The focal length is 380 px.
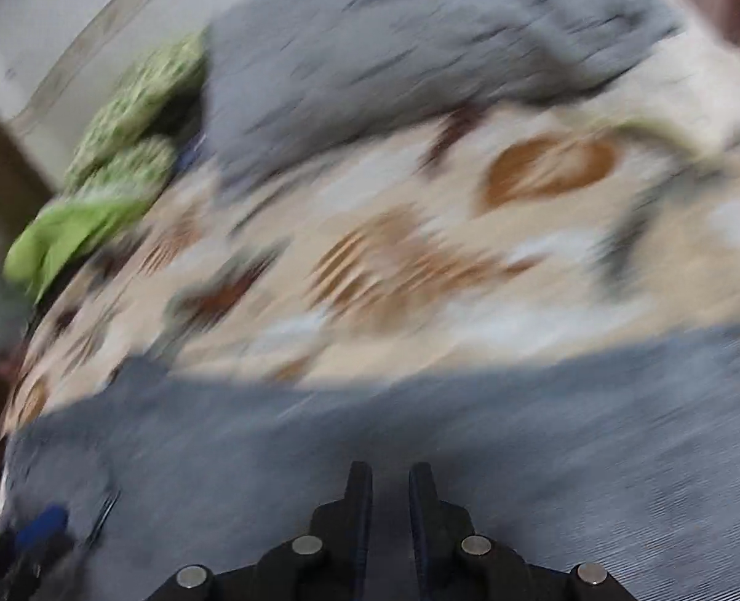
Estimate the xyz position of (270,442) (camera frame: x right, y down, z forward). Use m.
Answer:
(-0.053, 0.073, 0.184)

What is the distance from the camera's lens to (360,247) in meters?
0.305

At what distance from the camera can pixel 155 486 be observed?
195mm

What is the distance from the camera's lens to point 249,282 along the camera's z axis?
329 mm

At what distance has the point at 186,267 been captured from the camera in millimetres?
413

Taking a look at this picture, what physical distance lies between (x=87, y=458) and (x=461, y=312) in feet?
1.024

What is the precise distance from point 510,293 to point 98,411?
13.14 inches

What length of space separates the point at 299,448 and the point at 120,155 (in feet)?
2.265

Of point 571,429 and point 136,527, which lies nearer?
point 571,429

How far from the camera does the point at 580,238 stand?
0.231 meters

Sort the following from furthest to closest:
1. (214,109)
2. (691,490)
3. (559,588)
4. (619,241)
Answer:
(214,109)
(619,241)
(691,490)
(559,588)

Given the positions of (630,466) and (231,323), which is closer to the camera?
(630,466)

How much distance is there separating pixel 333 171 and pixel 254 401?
294mm

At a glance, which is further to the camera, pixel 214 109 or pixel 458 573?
pixel 214 109

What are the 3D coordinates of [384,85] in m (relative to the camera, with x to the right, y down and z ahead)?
(0.014, -0.247, 0.380)

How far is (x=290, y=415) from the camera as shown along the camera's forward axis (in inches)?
7.59

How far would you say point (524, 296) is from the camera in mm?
210

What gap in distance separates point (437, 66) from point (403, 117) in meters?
0.079

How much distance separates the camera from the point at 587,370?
0.482ft

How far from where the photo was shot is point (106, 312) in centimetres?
44.5

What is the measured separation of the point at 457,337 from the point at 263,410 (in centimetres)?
11.6

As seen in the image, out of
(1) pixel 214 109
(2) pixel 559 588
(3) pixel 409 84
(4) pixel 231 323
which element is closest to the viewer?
(2) pixel 559 588

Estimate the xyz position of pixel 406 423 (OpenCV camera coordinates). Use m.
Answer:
(0.016, 0.055, 0.163)
